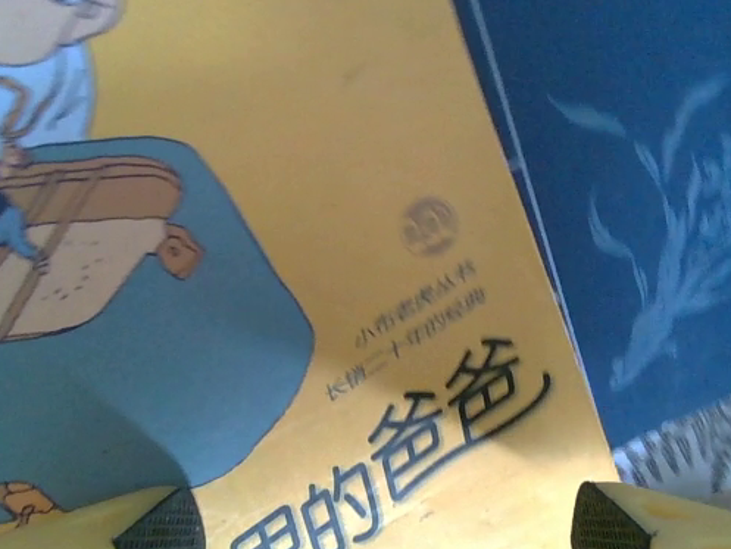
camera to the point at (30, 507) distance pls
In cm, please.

Approximately 8.3 cm.

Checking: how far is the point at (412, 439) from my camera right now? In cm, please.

9.7 cm, roughly.

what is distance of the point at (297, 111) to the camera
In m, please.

That's 0.086 m.

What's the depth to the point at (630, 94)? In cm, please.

10.5 cm, roughly.

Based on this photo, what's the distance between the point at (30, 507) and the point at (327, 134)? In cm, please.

I get 7.1 cm.

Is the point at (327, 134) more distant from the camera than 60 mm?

yes

